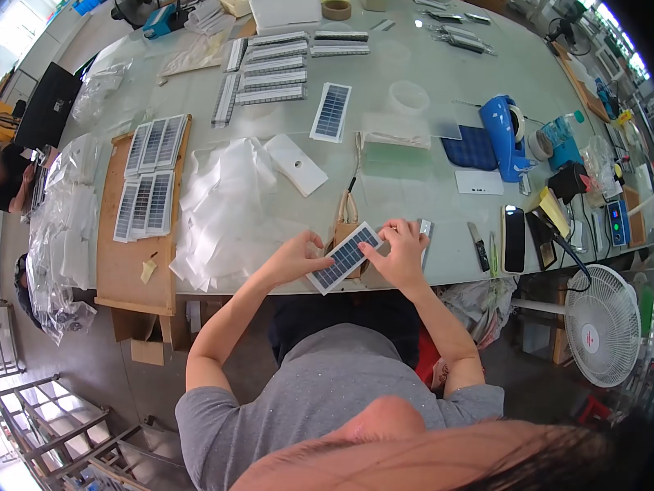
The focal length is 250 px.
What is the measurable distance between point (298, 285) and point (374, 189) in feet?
0.824

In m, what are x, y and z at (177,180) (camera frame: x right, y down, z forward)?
(-0.340, -0.152, 0.493)

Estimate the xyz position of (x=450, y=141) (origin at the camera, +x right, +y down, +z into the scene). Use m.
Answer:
(0.308, -0.251, 0.529)

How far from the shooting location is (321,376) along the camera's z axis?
293mm

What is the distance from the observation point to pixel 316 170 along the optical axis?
19.30 inches

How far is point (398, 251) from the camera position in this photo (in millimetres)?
415

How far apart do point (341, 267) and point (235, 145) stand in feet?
1.112

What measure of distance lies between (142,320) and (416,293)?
4.067 ft

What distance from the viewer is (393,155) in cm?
51.5

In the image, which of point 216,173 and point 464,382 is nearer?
point 464,382

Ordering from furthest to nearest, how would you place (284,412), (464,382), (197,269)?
(197,269)
(464,382)
(284,412)

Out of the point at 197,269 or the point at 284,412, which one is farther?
the point at 197,269

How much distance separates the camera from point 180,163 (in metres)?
0.495

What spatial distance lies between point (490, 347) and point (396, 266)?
55.43 inches

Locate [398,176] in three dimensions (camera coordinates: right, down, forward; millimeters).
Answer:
(155, -148, 517)

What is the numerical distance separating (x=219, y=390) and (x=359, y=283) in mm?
321

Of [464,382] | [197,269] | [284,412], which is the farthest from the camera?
[197,269]

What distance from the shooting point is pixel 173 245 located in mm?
478

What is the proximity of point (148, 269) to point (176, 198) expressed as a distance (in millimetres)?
178

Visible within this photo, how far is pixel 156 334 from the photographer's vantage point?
99.6 cm

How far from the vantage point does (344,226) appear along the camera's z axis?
1.551 ft

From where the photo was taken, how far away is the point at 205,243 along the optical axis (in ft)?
1.457
